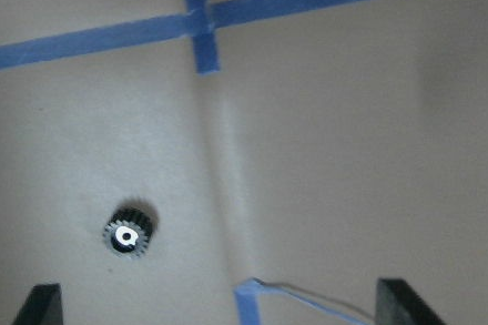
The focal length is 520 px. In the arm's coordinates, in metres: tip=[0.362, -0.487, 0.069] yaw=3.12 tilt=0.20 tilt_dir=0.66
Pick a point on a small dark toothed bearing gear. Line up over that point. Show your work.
Small dark toothed bearing gear: at (129, 229)
Spot straight below the gripper: (229, 199)
Error right in the picture ≈ -0.046 m
Error up in the picture ≈ -0.014 m
Picture right, in the arm's axes = (cos(yaw), sin(yaw)) = (cos(3.12), sin(3.12)) = (-1.000, 0.022)
Picture up, in the arm's axes = (-sin(yaw), cos(yaw)) = (-0.022, -1.000)
Move = error right × picture right + error up × picture up = -0.046 × (-1.000, 0.022) + (-0.014) × (-0.022, -1.000) = (0.046, 0.013) m
New position = tip + move = (0.362, -0.487) + (0.046, 0.013) = (0.408, -0.474) m
Distance to move = √(0.046² + 0.013²) = 0.048 m
Lined up before the move (within 0.02 m)? 0.048 ≥ 0.02, so no
